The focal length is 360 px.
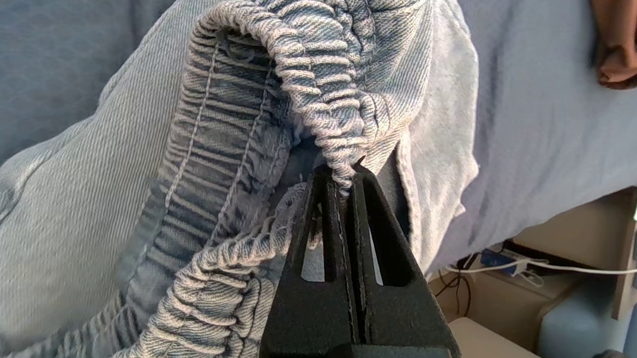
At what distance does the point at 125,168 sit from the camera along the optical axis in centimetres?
15.1

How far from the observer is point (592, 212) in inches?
44.76

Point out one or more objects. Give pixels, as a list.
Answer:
- jeans (309,95)

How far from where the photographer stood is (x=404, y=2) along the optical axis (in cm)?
14.2

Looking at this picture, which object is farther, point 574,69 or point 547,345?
point 547,345

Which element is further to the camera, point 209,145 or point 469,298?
point 469,298

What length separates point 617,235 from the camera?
3.576 feet

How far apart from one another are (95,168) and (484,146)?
33.5 centimetres

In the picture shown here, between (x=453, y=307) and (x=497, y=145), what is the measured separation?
4.052 ft

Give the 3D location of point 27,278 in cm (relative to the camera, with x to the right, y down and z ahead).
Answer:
(-12.3, 4.2, 14.5)

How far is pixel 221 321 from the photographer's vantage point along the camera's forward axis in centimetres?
14.1

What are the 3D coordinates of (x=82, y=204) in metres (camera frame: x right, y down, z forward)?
(-0.098, 0.011, 0.145)

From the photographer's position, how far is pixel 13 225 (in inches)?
5.49

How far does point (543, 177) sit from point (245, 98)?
454 millimetres

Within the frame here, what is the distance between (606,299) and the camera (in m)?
1.248

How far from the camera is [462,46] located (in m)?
0.275

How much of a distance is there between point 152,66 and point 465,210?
0.332 metres

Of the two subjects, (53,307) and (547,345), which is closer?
(53,307)
